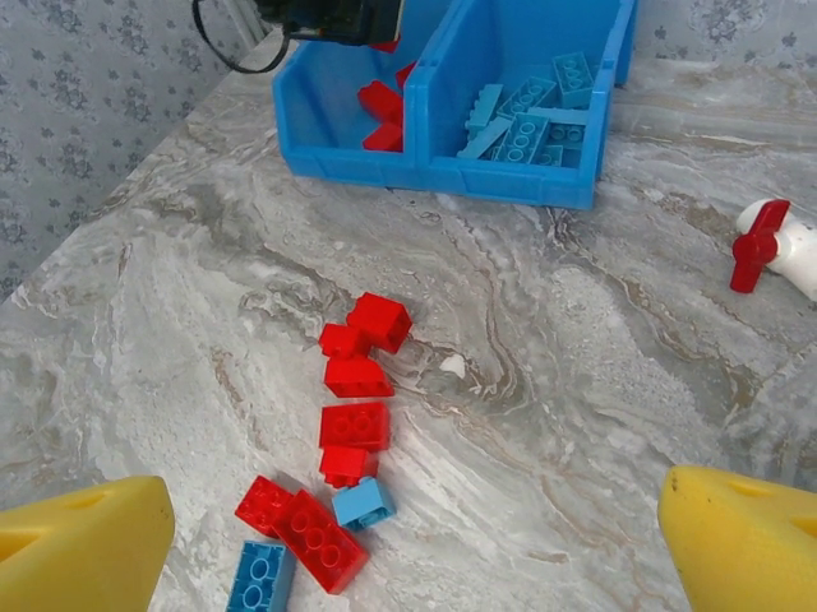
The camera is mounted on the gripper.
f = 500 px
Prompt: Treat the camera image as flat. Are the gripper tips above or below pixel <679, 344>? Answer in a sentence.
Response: In the camera image, the gripper tips are below pixel <679, 344>.

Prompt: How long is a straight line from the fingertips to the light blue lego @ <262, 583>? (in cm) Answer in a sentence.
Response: From the end effector fingertips to the light blue lego @ <262, 583> it is 29 cm.

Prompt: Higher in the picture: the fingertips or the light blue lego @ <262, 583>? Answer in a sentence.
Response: The fingertips are higher in the picture.

